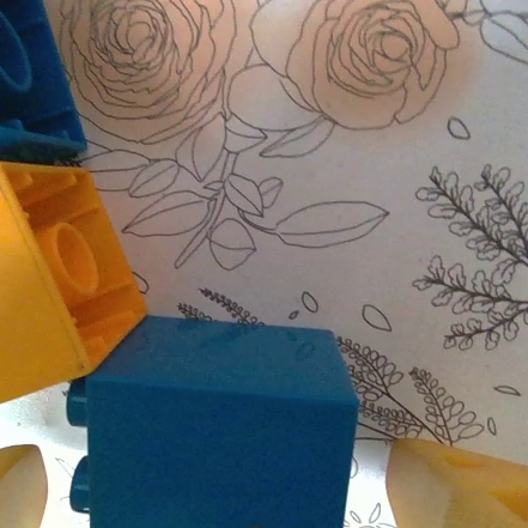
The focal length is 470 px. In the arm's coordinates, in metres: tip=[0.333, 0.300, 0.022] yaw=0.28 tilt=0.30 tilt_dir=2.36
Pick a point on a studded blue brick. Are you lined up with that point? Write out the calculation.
Studded blue brick: at (214, 469)
Spot straight below the gripper: (217, 465)
Offset right in the image ≈ 0.003 m
Offset up in the image ≈ 0.014 m
Image right, in the arm's axes = (cos(yaw), sin(yaw)) = (cos(0.28), sin(0.28)) = (0.961, 0.276)
Image up, in the arm's axes = (-sin(yaw), cos(yaw)) = (-0.276, 0.961)
Move = offset right × image right + offset up × image up = 0.003 × (0.961, 0.276) + 0.014 × (-0.276, 0.961) = (-0.001, 0.014) m
Goal = tip + move = (0.333, 0.300) + (-0.001, 0.014) = (0.332, 0.314) m
Length of the move = √((-0.001)² + 0.014²) = 0.014 m
Lined up (within 0.02 m)? 0.014 < 0.02, so yes
